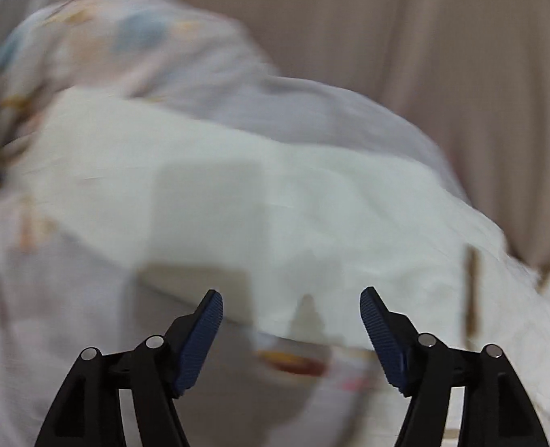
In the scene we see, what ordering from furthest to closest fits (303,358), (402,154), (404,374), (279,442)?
(402,154) → (303,358) → (279,442) → (404,374)

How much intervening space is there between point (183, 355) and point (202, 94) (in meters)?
0.291

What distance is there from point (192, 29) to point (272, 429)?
0.459 meters

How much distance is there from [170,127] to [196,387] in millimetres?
209

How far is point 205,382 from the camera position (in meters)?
0.145

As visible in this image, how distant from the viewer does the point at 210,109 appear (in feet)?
0.899

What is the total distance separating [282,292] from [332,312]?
0.147 feet

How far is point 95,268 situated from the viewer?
5.69 inches

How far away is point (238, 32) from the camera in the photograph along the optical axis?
0.316 meters

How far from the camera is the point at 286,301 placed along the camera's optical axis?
17.7 cm

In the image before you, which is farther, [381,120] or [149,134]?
[381,120]

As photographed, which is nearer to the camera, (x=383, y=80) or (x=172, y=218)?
(x=172, y=218)

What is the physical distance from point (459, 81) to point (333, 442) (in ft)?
1.387

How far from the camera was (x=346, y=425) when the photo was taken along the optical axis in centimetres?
14.4

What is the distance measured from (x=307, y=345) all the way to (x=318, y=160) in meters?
0.155

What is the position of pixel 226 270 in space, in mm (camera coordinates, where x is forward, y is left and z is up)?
(171, 34, -32)

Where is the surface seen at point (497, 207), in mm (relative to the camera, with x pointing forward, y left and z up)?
(278, -350, 27)

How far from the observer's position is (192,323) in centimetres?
8.2

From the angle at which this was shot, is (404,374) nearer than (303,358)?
Yes

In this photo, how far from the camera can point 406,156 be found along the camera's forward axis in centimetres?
28.5

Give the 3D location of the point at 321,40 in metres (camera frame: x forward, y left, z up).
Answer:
(0.300, -0.066, 0.278)

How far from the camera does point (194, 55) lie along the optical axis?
0.269 meters

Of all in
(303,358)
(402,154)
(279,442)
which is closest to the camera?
(279,442)
